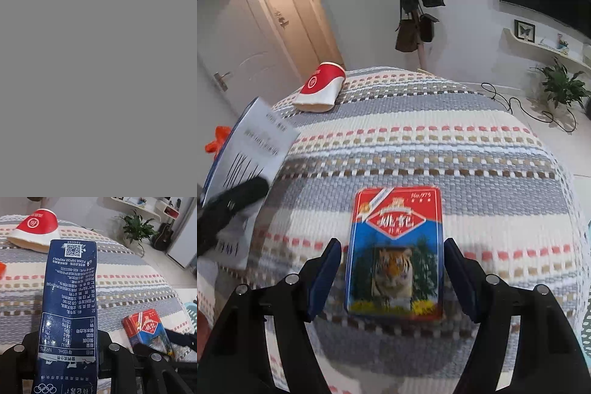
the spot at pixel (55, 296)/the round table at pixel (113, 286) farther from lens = round table at pixel (113, 286)
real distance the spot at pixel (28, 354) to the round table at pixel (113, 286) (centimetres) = 18.8
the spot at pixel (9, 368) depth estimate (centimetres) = 5.6
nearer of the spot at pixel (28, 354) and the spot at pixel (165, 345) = spot at pixel (28, 354)
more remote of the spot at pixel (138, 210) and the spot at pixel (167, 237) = spot at pixel (167, 237)
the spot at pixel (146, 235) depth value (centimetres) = 160.4
